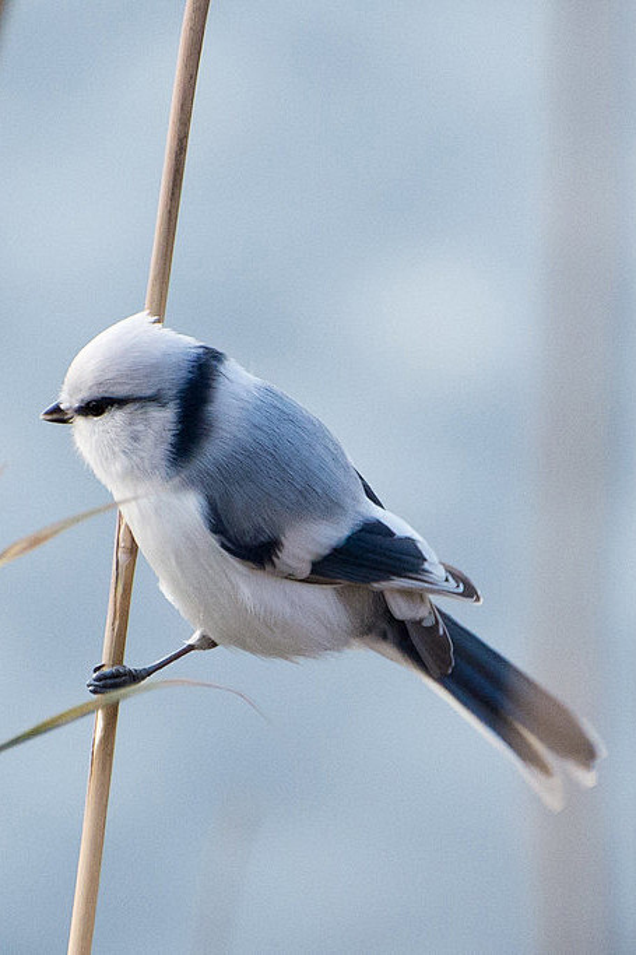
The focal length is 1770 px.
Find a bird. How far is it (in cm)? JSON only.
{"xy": [288, 539], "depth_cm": 33.0}
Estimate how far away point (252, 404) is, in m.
0.329
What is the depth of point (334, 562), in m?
0.331
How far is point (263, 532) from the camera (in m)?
0.329
